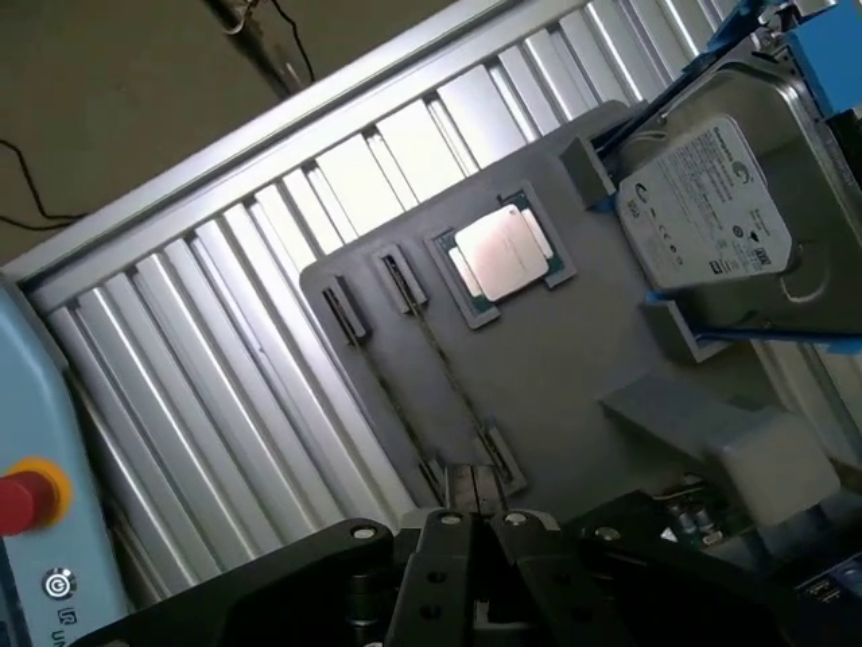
(1) The red button is how far from the camera (inches)?
Solution: 10.0 inches
(2) Does the square silver processor at (501, 255) stretch wider than 0.9 inches?
Solution: Yep
(3) In this picture, how far from the camera is the square silver processor at (501, 255) (inches)?
Solution: 11.1 inches
